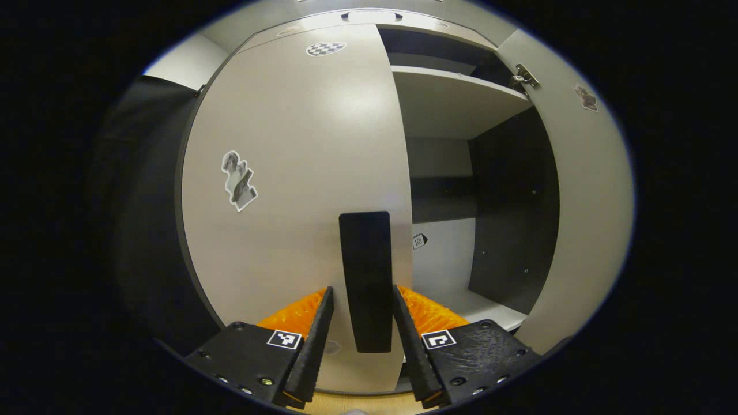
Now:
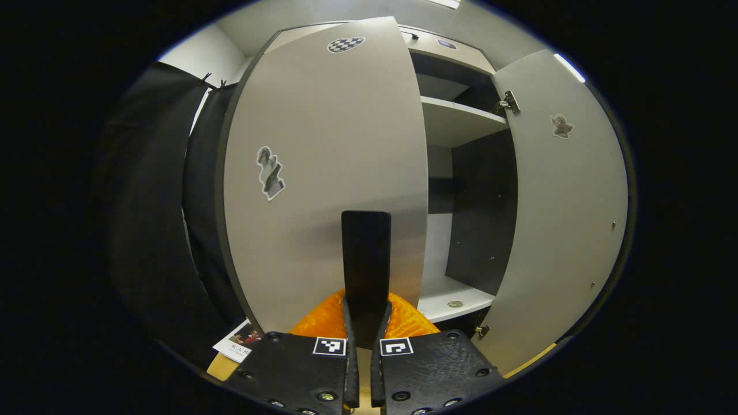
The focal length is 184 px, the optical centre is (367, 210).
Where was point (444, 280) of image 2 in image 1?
[467, 295]
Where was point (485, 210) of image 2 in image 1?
[516, 211]
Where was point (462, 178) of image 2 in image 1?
[484, 175]
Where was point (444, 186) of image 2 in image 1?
[463, 186]
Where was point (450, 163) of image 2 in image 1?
[468, 159]
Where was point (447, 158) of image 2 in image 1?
[463, 153]
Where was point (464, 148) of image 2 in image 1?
[482, 139]
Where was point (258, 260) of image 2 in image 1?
[223, 284]
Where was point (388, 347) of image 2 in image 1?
on the gripper
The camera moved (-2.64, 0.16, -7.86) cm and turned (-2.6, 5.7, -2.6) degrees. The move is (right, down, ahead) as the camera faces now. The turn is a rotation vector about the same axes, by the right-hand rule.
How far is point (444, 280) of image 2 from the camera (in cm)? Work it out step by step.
Same point in image 1: (467, 295)
Lens distortion: too large to triangulate
Estimated depth ≈ 49.1 cm
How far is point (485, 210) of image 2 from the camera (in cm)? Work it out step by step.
Same point in image 1: (516, 211)
Lens distortion: too large to triangulate
Estimated depth ≈ 36.0 cm
